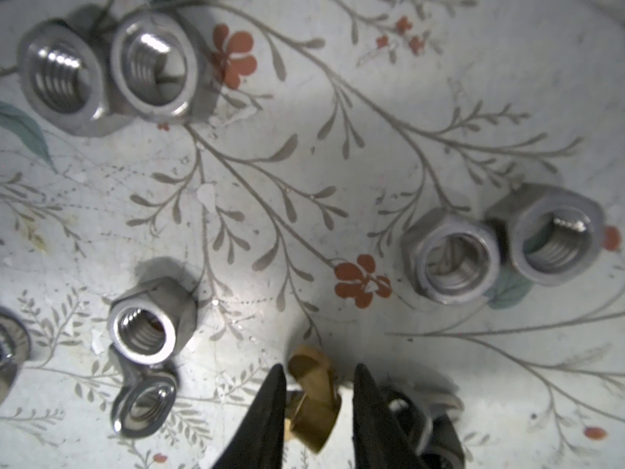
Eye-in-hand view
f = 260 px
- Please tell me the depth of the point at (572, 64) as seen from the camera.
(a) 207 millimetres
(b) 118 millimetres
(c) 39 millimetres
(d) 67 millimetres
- (d) 67 millimetres
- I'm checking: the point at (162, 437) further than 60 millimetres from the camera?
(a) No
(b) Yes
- (b) Yes
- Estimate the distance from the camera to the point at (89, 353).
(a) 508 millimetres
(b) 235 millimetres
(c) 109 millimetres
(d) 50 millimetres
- (c) 109 millimetres
